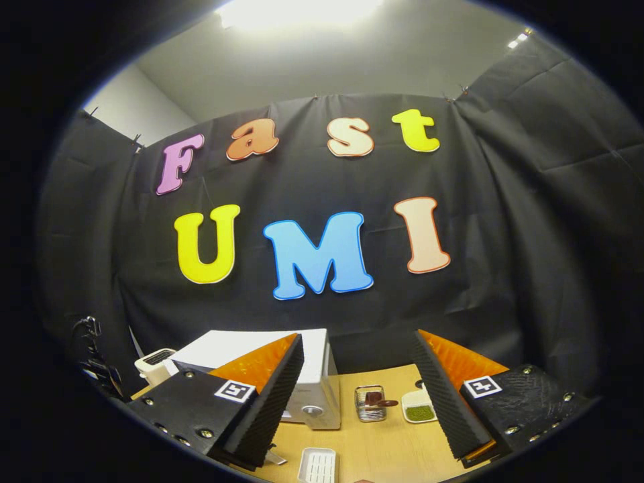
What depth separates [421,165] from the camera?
74.5cm

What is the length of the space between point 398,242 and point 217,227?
0.669m

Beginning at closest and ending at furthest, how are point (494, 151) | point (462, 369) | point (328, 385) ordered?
1. point (462, 369)
2. point (328, 385)
3. point (494, 151)

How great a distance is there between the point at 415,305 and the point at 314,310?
35.2cm

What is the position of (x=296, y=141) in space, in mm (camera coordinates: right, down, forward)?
(-117, -454, 771)

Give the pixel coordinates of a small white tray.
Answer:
[316,464]

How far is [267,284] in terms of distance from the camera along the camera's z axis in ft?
2.341

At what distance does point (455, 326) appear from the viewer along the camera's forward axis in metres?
0.620

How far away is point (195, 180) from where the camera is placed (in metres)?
0.766

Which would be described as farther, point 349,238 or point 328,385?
point 349,238

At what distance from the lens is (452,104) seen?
29.32 inches

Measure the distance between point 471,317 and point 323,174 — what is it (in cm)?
83.3

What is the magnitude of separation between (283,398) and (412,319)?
693 millimetres

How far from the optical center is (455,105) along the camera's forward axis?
0.734 m

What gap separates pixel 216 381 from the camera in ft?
0.229

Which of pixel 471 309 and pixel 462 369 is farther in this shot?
pixel 471 309

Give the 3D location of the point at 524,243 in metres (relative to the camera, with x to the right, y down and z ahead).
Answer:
(0.695, 0.004, 0.495)

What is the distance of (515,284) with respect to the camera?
52.9 cm
